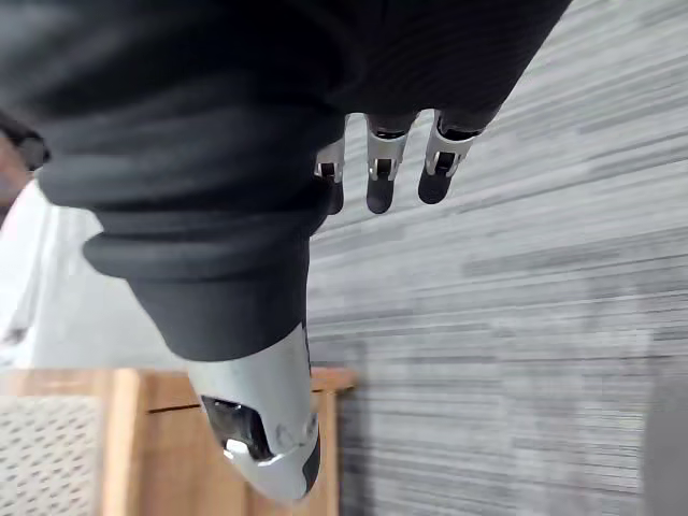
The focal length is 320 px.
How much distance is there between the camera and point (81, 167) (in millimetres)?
47

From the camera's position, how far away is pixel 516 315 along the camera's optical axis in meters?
0.529

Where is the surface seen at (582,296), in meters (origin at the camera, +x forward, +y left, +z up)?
(0.487, -0.369, -0.040)

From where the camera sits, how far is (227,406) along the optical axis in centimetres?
8.1

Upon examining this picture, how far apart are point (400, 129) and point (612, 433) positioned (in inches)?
20.97

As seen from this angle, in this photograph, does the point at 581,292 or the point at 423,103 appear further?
the point at 581,292

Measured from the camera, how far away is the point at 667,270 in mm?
441

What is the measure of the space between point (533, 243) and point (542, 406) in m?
0.255

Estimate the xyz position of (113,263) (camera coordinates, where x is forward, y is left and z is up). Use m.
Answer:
(0.060, 0.042, 0.001)

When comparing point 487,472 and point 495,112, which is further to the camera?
point 487,472

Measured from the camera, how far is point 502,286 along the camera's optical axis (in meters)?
0.549

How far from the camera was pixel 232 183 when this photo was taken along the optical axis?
48 mm

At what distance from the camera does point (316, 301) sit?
2.494ft

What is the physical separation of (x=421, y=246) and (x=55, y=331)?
760 mm

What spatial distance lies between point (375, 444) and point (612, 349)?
414 mm

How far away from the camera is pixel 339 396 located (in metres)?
0.675

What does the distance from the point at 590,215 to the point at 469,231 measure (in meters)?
0.178

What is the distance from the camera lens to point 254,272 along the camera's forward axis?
0.208ft

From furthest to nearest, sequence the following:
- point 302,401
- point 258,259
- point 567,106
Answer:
point 567,106
point 302,401
point 258,259

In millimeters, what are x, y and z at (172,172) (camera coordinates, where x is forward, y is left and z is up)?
(46, 23, 14)

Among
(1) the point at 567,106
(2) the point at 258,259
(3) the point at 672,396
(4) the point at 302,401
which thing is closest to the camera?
(2) the point at 258,259

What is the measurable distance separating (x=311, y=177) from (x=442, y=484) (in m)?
0.635
